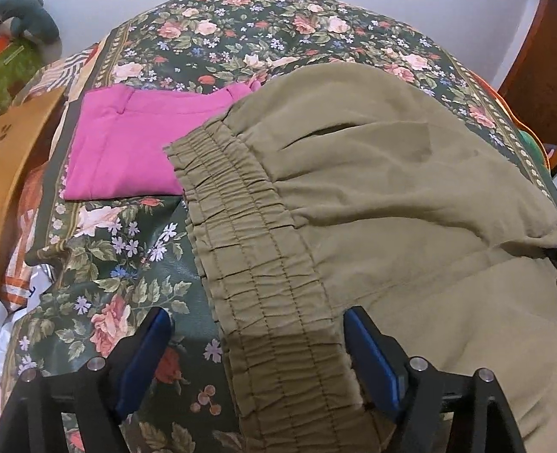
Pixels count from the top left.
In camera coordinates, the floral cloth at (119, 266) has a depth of 20.5 centimeters.
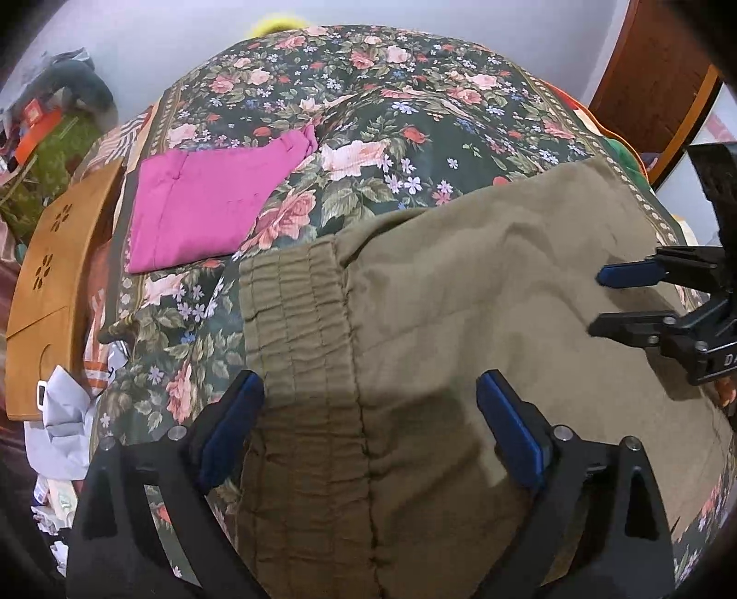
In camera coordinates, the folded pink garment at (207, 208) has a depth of 26.0 centimeters.
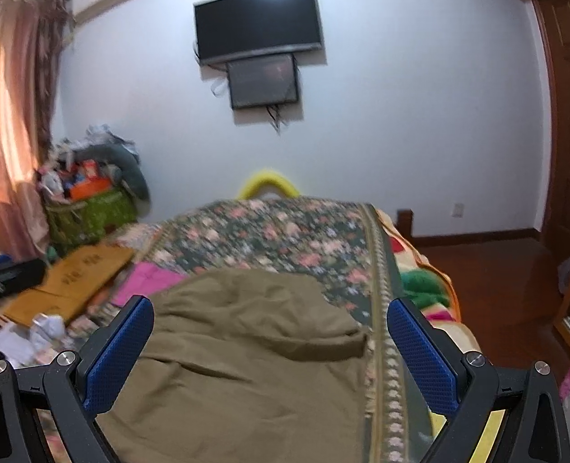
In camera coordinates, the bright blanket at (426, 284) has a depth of 48.3 centimeters.
